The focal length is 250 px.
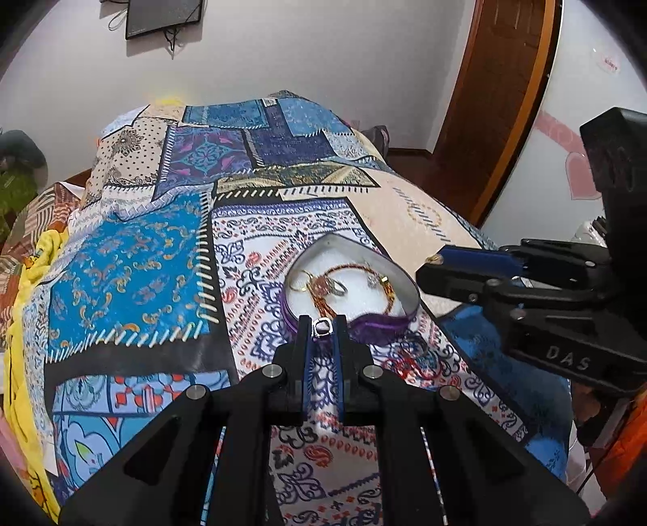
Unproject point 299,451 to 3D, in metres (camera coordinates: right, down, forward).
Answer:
(-0.015, 0.115, 0.118)

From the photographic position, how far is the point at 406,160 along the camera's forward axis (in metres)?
1.927

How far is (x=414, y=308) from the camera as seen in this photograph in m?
0.167

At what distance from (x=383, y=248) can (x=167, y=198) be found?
13.05 inches

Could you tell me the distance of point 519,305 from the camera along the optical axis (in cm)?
8.0

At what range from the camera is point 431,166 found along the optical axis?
195.9cm

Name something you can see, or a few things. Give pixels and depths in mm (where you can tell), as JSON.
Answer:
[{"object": "red bracelet", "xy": [406, 364]}, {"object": "small silver ring", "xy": [323, 327]}, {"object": "purple heart-shaped tin", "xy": [398, 283], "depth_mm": 187}, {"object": "patchwork bedspread", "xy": [133, 259], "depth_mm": 197}, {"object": "braided bracelet", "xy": [356, 268]}]

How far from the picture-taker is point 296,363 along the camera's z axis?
8.4 cm

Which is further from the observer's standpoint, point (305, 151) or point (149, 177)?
point (305, 151)

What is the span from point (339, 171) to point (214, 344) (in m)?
0.310

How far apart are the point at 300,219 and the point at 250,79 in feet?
4.280

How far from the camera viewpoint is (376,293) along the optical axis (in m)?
0.185

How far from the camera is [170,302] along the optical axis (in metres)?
0.176

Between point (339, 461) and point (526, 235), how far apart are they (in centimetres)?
121.0

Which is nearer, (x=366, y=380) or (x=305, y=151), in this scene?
(x=366, y=380)

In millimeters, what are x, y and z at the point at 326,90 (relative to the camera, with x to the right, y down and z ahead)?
(11, -1074, 1298)

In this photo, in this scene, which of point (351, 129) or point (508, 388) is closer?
point (508, 388)

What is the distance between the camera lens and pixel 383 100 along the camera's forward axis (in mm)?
1499
